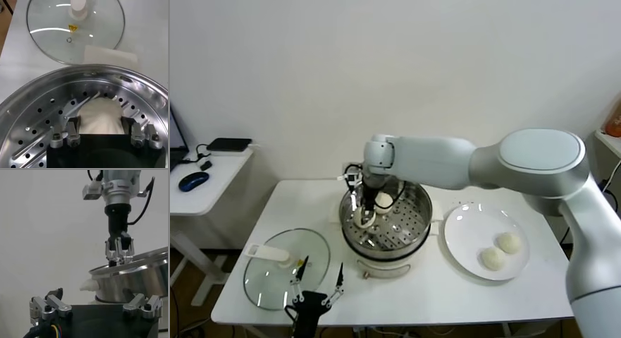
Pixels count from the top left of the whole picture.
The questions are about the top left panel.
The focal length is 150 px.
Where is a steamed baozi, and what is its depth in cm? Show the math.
Location: (100, 118)
Edges: (80, 115), (121, 115)
Span in the image = 121 − 80 = 41 px
Physical span ≈ 6.5 cm
Distance = focal length × physical span / span in the image = 150 × 6.5 / 41 = 23.8 cm
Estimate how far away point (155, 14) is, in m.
0.48
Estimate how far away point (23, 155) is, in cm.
22.3
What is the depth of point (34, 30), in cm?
42.3
